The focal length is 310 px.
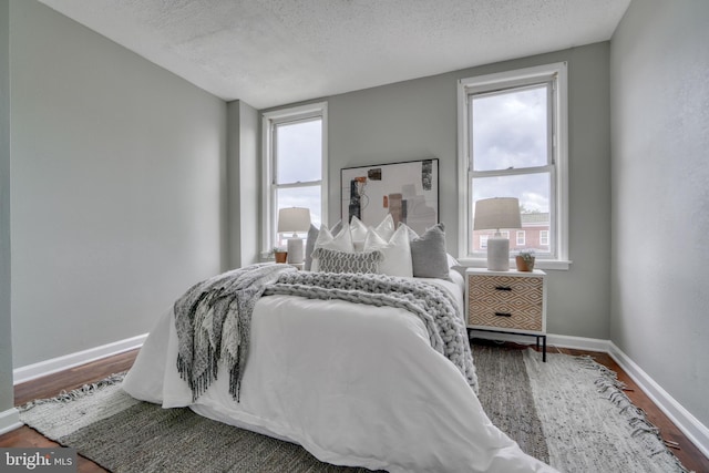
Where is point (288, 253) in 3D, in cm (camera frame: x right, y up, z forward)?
(-71, -18, 338)

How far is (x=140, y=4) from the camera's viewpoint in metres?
2.27

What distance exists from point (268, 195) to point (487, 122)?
8.99ft

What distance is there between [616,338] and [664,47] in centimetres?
206

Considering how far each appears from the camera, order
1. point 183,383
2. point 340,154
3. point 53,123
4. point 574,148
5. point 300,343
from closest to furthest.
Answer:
point 300,343 < point 183,383 < point 53,123 < point 574,148 < point 340,154

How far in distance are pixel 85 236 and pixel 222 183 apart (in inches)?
62.1

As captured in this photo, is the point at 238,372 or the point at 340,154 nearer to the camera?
the point at 238,372

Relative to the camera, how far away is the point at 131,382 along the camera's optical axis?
184cm

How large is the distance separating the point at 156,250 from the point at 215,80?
190 centimetres

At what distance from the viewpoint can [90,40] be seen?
100 inches

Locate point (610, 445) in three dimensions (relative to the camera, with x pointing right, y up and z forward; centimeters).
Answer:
(117, -96, 143)

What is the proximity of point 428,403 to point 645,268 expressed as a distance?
1.89 metres

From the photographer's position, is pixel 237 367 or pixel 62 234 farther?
pixel 62 234

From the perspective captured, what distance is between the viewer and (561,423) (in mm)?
1598

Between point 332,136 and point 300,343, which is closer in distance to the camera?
point 300,343

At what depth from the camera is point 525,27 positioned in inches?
98.7

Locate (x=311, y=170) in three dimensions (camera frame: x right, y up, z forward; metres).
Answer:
(-0.54, 0.83, 3.92)

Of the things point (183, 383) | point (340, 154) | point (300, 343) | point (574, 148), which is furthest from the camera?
point (340, 154)

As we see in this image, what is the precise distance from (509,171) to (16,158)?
3897mm

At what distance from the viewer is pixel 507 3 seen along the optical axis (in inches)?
88.8

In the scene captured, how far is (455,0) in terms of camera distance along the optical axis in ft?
7.29

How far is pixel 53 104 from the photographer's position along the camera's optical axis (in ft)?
7.59

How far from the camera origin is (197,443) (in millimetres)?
1448
